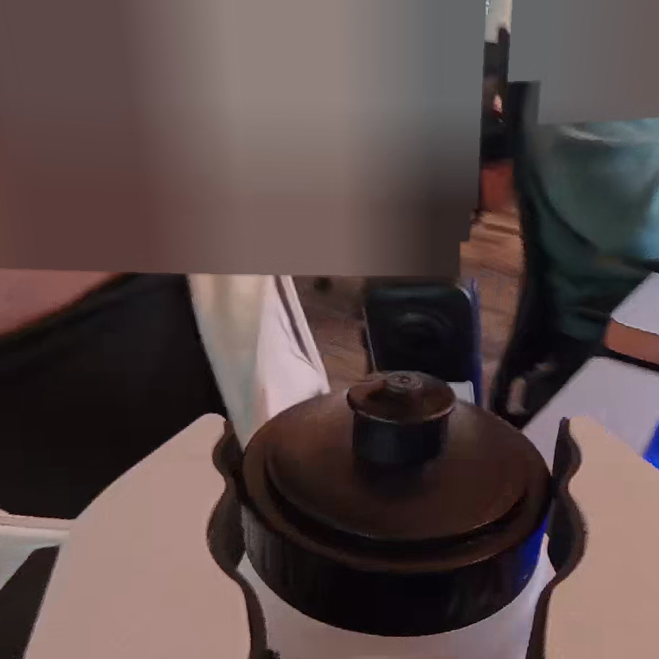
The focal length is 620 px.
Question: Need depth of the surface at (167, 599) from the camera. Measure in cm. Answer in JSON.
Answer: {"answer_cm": 7.8}

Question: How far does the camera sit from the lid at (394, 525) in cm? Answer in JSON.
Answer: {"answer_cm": 10.3}

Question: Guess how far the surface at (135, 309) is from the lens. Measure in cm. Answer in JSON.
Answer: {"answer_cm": 30.4}

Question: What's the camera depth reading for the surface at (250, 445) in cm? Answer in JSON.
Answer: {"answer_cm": 12.9}

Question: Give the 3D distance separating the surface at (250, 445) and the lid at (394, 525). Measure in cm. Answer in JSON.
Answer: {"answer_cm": 3.9}

